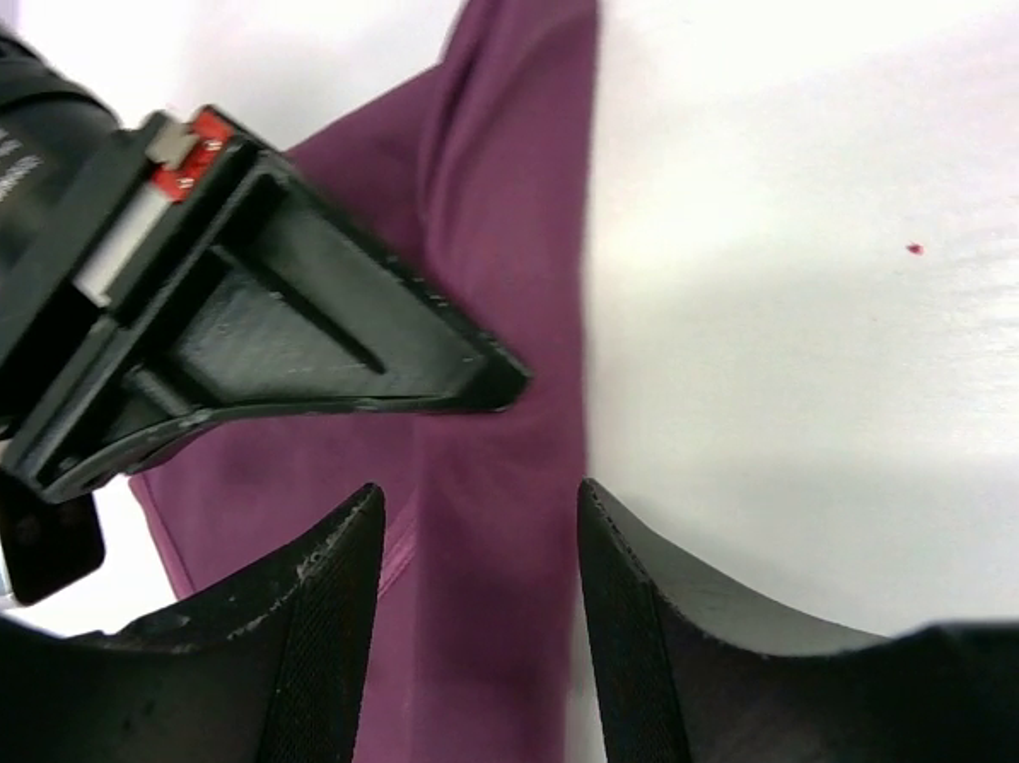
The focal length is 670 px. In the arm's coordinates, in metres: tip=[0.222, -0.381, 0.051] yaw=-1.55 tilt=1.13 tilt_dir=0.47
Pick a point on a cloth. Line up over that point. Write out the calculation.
Cloth: pixel (463, 166)
Spot straight below the gripper: (563, 491)
Gap right in the picture ≈ -0.018 m
Gap up in the picture ≈ 0.086 m
Picture right, in the arm's axes = (cos(yaw), sin(yaw)) = (cos(-1.55), sin(-1.55)) = (0.021, -1.000)
Picture up, in the arm's axes = (-sin(yaw), cos(yaw)) = (1.000, 0.021)
Move = gap right × picture right + gap up × picture up = -0.018 × (0.021, -1.000) + 0.086 × (1.000, 0.021) = (0.086, 0.020) m
Target = tip + move = (0.222, -0.381) + (0.086, 0.020) = (0.308, -0.361) m
Distance to move = √(0.086² + 0.020²) = 0.088 m
Already lined up (within 0.02 m)? 0.088 ≥ 0.02, so no
